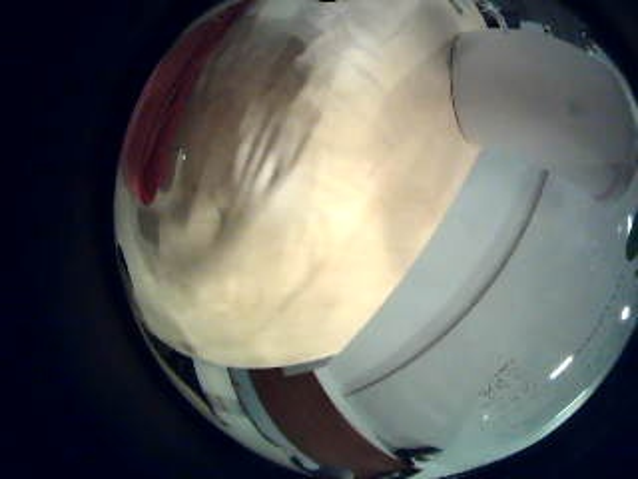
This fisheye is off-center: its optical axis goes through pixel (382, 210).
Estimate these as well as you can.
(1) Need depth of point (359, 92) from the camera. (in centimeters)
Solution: 8.3 centimeters or so.
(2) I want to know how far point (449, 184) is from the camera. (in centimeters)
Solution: Point (449, 184) sits about 20.8 centimeters away.
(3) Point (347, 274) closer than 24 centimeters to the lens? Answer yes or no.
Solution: Yes
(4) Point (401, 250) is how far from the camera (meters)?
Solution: It's roughly 0.207 meters from the lens.
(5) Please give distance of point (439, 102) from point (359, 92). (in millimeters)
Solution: approx 91 millimeters
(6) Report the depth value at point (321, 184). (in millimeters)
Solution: Point (321, 184) sits about 99 millimeters away.
